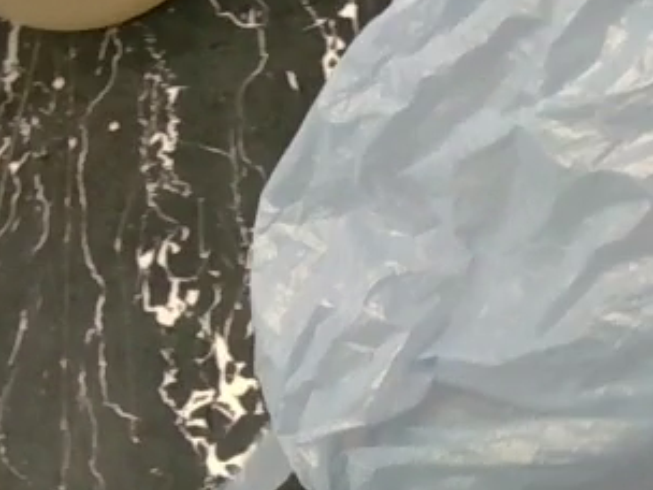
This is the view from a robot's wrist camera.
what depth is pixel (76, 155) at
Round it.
49 cm from the camera.
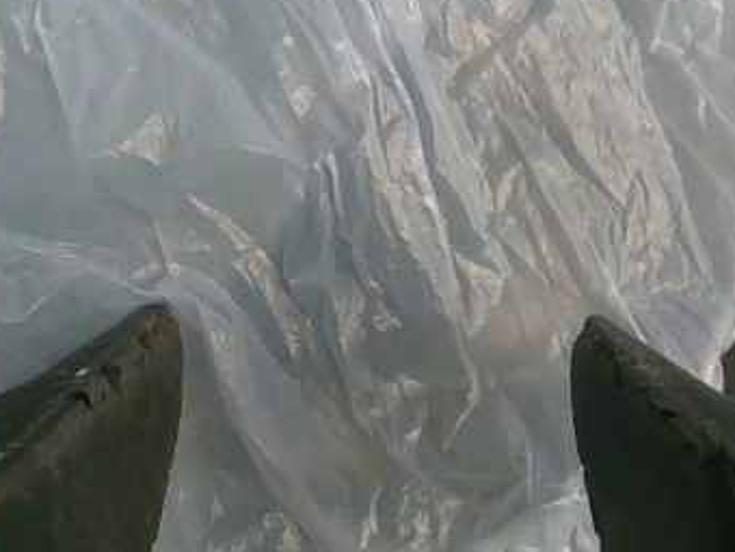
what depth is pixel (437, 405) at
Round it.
17 cm from the camera.
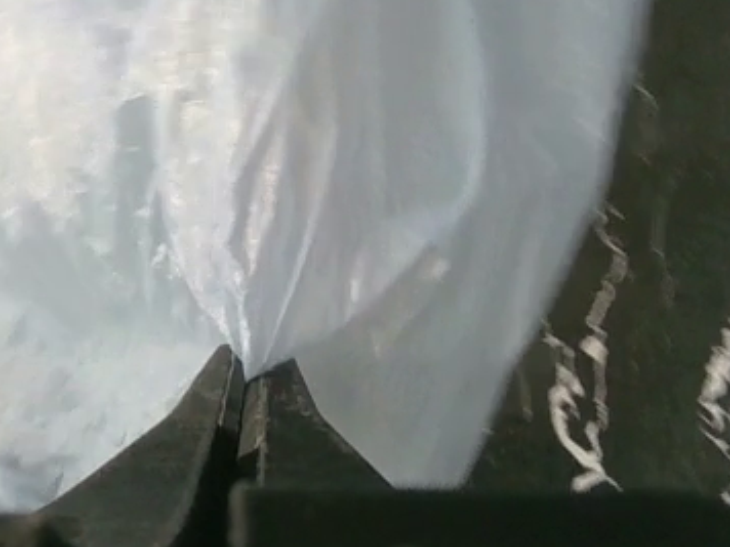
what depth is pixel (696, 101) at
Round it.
26 cm from the camera.
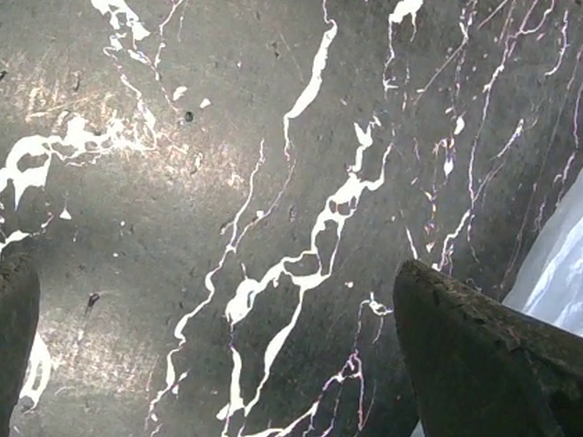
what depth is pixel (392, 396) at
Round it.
31 cm from the camera.
